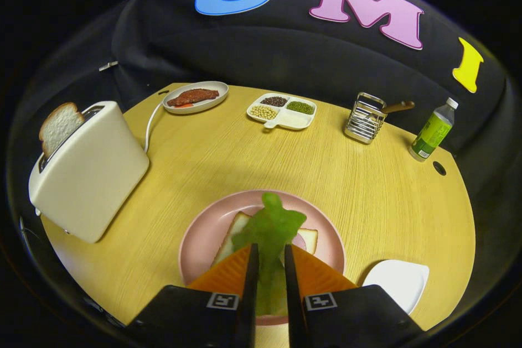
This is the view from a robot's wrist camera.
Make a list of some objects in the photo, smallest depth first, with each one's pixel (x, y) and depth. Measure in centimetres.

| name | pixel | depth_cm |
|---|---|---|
| pink plate | [201, 241] | 20.2 |
| bread slice | [310, 237] | 21.8 |
| metal wire basket | [364, 123] | 35.9 |
| white divided dish | [286, 118] | 40.5 |
| white oval plate | [222, 88] | 49.8 |

